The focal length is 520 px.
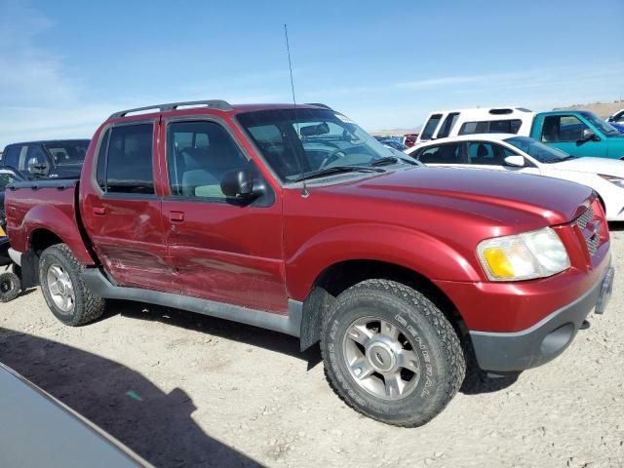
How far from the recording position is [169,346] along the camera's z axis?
4402mm

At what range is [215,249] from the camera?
358cm

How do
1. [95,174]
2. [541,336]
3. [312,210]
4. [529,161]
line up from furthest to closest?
[529,161]
[95,174]
[312,210]
[541,336]

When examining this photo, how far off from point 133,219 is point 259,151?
4.32 feet

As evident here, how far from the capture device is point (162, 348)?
4.38 metres

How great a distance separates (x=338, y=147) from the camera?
153 inches

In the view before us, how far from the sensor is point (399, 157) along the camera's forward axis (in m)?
4.20

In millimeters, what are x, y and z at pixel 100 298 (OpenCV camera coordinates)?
(-2008, 617, 4949)

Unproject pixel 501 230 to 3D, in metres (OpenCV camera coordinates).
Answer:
(0.92, -0.02, 2.53)

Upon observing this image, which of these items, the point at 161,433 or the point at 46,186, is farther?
the point at 46,186

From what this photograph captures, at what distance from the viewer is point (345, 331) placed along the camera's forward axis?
10.1 ft

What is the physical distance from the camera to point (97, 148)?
15.0ft

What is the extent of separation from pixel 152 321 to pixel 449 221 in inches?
137

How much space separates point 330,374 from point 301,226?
93cm

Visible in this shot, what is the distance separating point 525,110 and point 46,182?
9.73 metres

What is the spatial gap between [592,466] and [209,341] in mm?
2942

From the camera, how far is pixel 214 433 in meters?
3.08

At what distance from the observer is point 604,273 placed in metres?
3.02

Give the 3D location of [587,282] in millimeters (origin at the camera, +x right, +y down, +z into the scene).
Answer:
(1448, 254, 2734)

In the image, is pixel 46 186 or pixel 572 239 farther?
pixel 46 186

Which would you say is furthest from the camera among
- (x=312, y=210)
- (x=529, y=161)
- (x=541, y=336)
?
(x=529, y=161)

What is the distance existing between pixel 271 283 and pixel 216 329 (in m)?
1.56

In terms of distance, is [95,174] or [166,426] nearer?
[166,426]
